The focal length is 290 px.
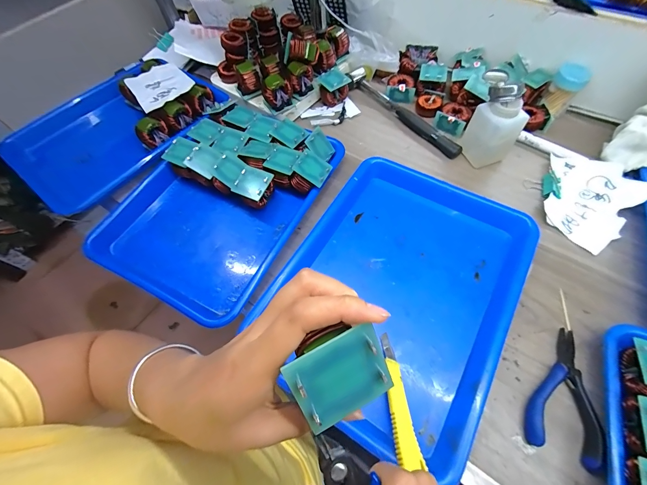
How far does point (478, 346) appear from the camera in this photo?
12.62 inches

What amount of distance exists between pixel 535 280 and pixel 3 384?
514 millimetres

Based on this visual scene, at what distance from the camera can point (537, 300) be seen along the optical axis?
35.2cm

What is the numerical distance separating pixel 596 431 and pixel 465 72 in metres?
0.521

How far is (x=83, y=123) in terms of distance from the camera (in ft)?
1.841

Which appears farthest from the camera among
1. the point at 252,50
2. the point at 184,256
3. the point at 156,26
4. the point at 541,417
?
the point at 156,26

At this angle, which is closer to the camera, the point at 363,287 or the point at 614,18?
the point at 363,287

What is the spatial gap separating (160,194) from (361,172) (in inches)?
12.35

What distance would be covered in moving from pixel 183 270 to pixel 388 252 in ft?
0.920

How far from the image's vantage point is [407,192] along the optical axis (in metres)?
0.428

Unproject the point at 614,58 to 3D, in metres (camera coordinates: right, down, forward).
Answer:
(0.443, -0.280, 0.443)

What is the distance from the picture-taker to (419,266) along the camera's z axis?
38.3cm

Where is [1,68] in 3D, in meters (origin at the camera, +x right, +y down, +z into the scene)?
(-0.928, -0.501, 0.839)

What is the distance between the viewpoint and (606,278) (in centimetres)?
36.4

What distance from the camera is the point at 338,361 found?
0.137 m

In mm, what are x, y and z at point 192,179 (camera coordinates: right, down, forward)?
(-210, -101, 467)

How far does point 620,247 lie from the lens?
1.261ft

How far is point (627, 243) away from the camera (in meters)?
0.385

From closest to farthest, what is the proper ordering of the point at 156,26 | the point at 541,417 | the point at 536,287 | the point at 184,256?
the point at 541,417
the point at 536,287
the point at 184,256
the point at 156,26

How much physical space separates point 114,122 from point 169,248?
1.183 feet

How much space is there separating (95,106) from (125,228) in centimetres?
33.0

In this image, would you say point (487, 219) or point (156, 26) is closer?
point (487, 219)
